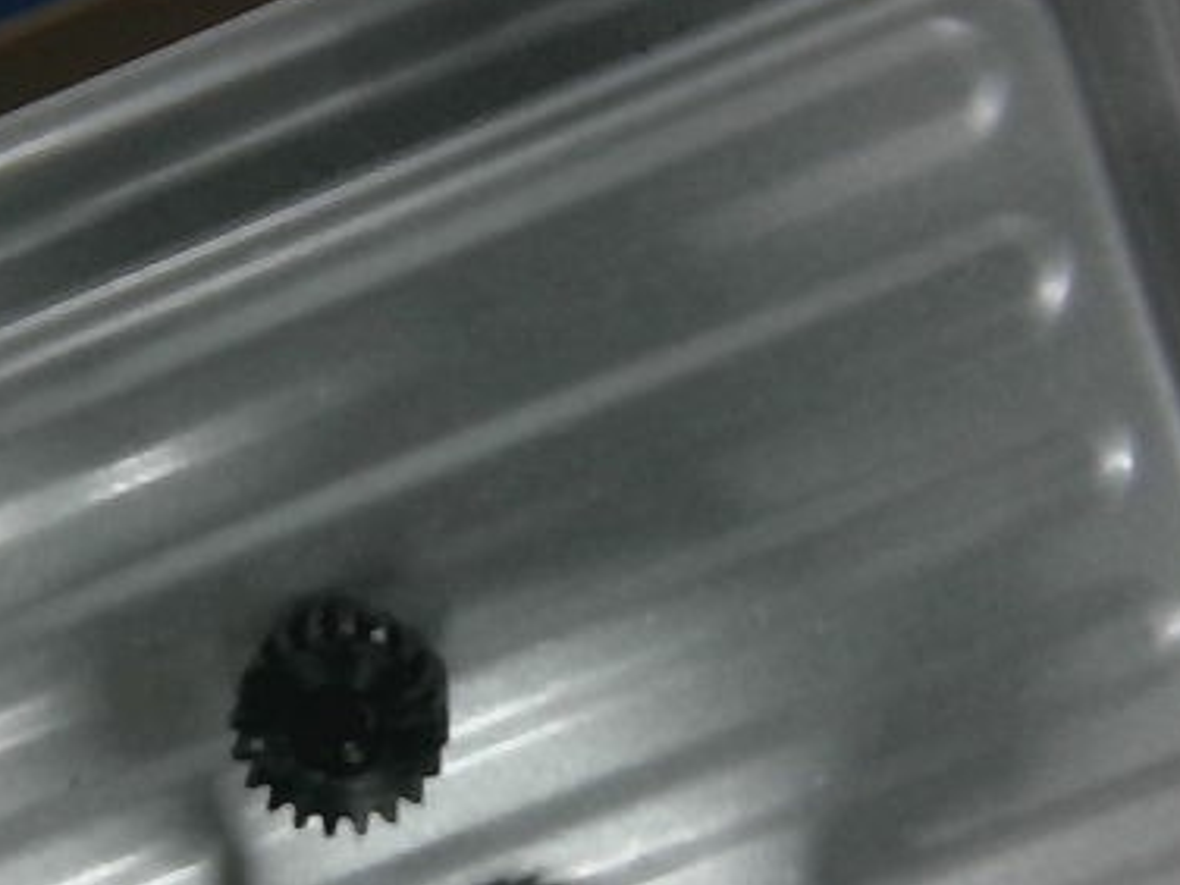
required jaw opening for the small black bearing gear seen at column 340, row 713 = 2.0 centimeters
